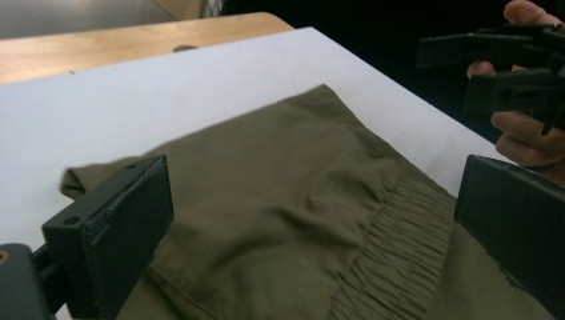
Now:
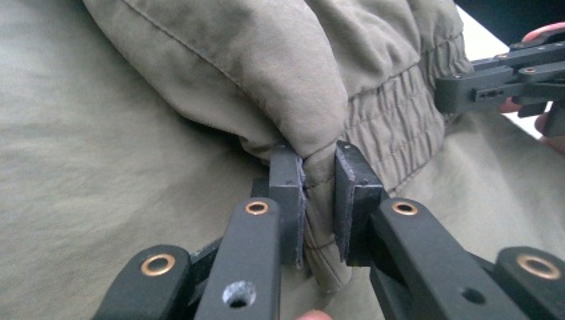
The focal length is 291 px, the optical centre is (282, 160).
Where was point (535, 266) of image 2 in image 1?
on the gripper
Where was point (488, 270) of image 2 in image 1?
on the gripper
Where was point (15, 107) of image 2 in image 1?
out of view
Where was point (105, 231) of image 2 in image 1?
out of view
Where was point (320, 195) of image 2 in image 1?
out of view
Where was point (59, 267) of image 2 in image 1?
out of view
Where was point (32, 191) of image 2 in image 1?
out of view
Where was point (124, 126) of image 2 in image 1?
out of view
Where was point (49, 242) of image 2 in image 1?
out of view
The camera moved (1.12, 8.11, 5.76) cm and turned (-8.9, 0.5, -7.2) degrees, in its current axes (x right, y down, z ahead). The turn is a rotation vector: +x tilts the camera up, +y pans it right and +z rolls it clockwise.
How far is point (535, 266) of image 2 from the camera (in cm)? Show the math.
Same point in image 1: it moves with the camera, so can't triangulate
Depth by eye: about 5.6 cm
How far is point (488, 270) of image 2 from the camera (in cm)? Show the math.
Same point in image 1: it moves with the camera, so can't triangulate
Depth by eye: about 5.8 cm
